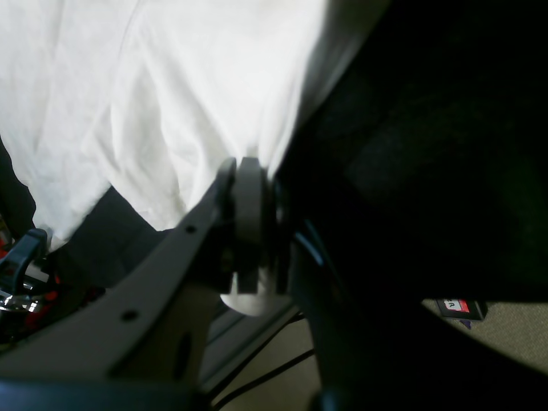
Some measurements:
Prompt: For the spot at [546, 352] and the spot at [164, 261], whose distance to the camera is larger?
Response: the spot at [546, 352]

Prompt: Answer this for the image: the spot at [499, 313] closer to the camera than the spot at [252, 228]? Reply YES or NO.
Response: NO

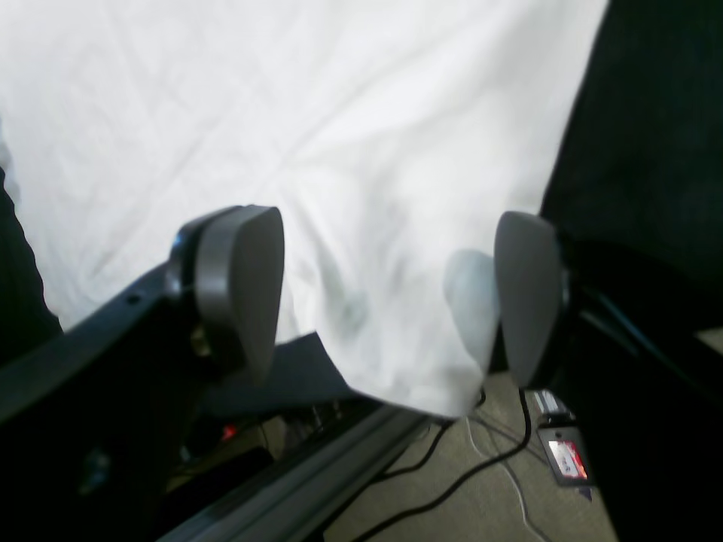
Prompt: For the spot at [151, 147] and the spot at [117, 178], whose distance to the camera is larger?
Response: the spot at [117, 178]

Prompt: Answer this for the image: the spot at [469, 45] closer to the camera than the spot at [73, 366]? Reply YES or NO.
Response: NO

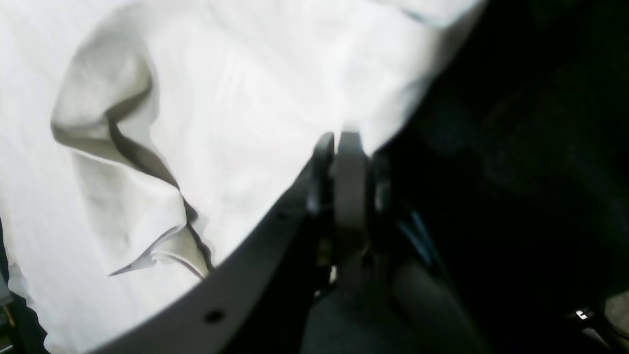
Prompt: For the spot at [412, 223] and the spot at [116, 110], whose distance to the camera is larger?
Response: the spot at [116, 110]

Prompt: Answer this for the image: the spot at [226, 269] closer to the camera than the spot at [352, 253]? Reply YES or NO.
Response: YES

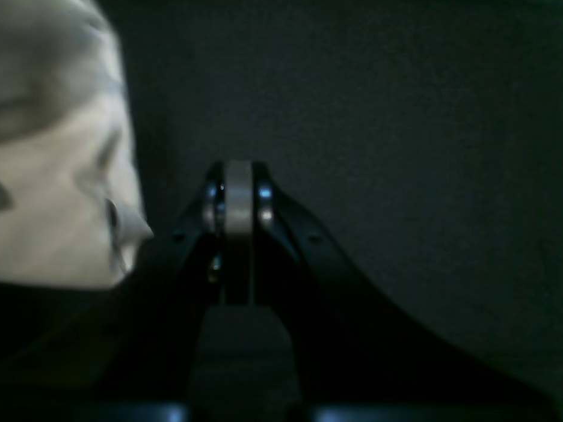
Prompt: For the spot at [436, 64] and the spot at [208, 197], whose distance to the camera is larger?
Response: the spot at [436, 64]

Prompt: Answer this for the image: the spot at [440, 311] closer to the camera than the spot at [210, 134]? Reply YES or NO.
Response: NO

